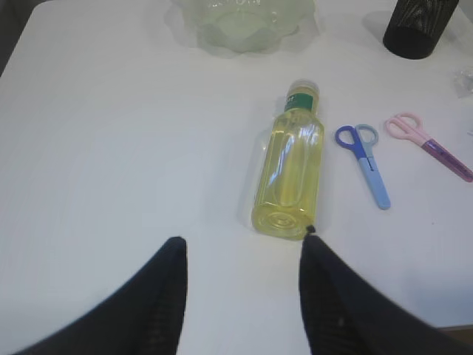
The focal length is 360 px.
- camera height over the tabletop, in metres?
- 0.349 metres
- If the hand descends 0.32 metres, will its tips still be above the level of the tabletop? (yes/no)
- No
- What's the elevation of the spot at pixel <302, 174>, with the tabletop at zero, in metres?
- 0.054 metres
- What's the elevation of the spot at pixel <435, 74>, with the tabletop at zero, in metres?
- 0.000 metres
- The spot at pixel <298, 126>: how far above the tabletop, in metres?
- 0.060 metres
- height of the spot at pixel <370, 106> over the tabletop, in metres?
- 0.000 metres
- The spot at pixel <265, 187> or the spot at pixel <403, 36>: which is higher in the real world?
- The spot at pixel <265, 187>
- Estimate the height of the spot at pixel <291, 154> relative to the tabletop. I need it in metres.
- 0.058 metres
